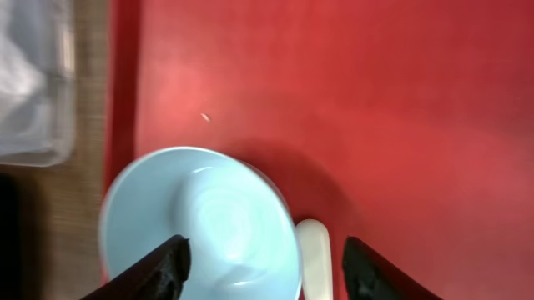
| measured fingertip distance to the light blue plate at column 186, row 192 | 4.2 inches |
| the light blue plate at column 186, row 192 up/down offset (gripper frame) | down by 1.3 inches |
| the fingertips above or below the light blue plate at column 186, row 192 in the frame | below |
